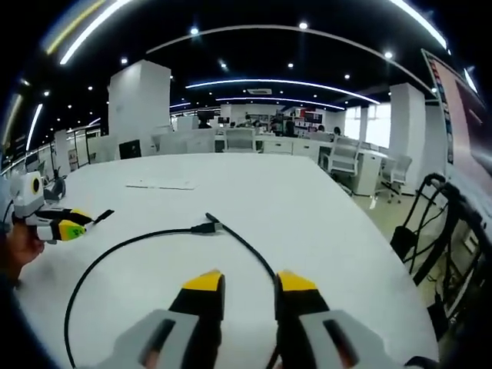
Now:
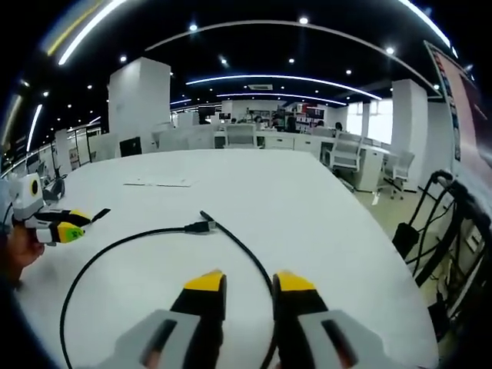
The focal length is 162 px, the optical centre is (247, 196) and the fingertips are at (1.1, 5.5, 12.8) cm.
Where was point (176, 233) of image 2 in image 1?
[182, 234]
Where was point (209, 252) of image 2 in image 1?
[213, 253]
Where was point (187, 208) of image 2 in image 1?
[191, 210]
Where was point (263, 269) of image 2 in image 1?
[270, 270]
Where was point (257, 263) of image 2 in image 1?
[265, 264]
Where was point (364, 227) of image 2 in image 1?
[362, 229]
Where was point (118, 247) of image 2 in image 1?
[124, 248]
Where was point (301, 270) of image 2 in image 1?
[301, 271]
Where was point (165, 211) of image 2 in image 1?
[170, 213]
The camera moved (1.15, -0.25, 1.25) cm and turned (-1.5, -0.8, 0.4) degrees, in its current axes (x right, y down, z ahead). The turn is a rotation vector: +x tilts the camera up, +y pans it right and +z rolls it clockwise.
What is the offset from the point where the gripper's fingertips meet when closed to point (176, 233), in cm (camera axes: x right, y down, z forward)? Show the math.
Match in image 1: (182, 234)
Lens distortion: small
Without the rotation = (182, 234) rotated by (1.5, 0.8, -0.4) degrees = (185, 230)
Disparity in x = 185 - 176 = 9 px, too small to triangulate
Depth: about 25.3 cm
Right of the camera: about -12.1 cm
Down from the camera: about 6.3 cm
From the fingertips = (right, down, depth) - fingertips = (-12.1, 6.3, 25.3) - (1.1, 5.5, 12.8) = (-13.2, 0.8, 12.5) cm
Between the fingers? no
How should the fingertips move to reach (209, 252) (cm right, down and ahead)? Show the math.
Match in image 1: (213, 253)
Lens distortion: small
Without the rotation = (213, 253) rotated by (1.5, 0.8, -0.4) degrees = (216, 248)
Disparity in x = 216 - 209 = 7 px, too small to triangulate
Depth: about 21.8 cm
Right of the camera: about -5.5 cm
Down from the camera: about 8.0 cm
From the fingertips = (right, down, depth) - fingertips = (-5.5, 8.0, 21.8) - (1.1, 5.5, 12.8) = (-6.6, 2.5, 9.0) cm
Between the fingers? no
